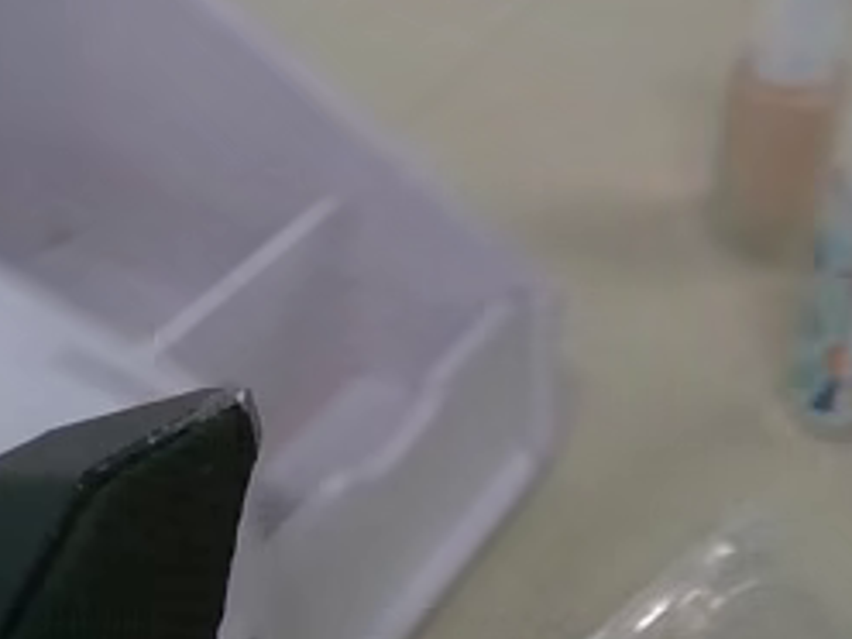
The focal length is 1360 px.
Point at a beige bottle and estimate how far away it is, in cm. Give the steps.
Location: (788, 84)
Endpoints: (730, 79), (841, 101)
Size in the image = √((841 − 730)² + (101 − 79)²) = 113 px
True size ≈ 3.6 cm
Depth = focal length × true size / size in the image = 1360 × 3.6 / 113 = 43.3 cm
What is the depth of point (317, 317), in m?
0.354
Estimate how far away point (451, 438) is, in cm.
32.1
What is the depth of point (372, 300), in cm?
35.8
